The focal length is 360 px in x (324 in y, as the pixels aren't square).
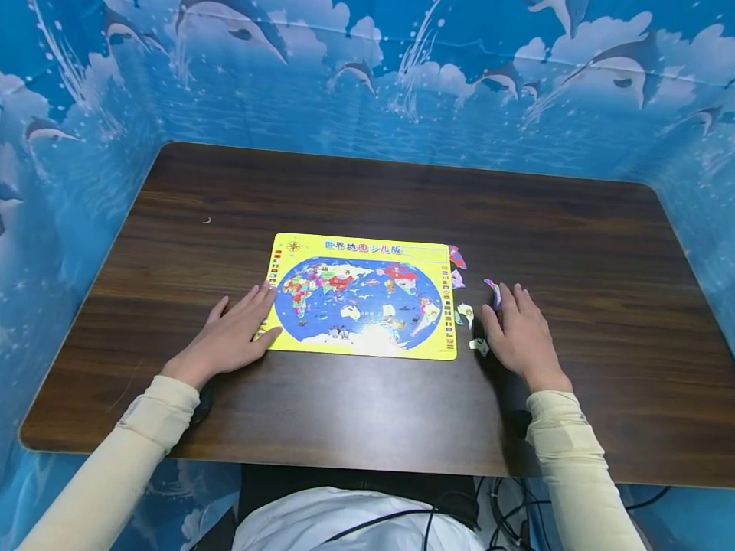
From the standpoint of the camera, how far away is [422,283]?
58.7cm

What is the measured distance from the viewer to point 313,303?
1.827 ft

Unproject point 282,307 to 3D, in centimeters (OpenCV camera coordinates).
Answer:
(-13.0, 5.3, 54.7)

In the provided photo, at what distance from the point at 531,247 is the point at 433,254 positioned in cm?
19.4

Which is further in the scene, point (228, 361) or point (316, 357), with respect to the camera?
point (316, 357)

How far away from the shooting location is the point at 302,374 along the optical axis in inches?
19.69

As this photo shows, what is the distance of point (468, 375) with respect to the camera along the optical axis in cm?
52.1

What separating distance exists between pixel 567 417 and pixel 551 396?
0.093 ft

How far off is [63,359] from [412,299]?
503 mm

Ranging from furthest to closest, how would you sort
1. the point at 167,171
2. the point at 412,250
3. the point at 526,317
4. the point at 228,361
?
the point at 167,171
the point at 412,250
the point at 526,317
the point at 228,361

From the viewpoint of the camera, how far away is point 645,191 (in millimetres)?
746

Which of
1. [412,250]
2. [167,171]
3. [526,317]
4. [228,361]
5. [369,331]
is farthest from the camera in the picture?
[167,171]

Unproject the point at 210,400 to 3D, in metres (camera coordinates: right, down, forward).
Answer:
(-0.203, 0.180, 0.465)

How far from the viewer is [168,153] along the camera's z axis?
27.96 inches

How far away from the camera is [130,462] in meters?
0.33

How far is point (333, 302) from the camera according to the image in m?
0.56

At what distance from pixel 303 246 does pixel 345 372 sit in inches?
9.47

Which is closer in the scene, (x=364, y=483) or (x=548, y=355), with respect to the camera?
(x=548, y=355)

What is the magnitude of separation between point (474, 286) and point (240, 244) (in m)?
0.40

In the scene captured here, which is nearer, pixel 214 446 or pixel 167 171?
pixel 214 446

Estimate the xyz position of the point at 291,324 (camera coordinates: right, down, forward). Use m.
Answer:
(-0.113, 0.081, 0.534)

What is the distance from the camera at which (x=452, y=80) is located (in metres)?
0.58

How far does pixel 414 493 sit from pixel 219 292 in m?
0.45
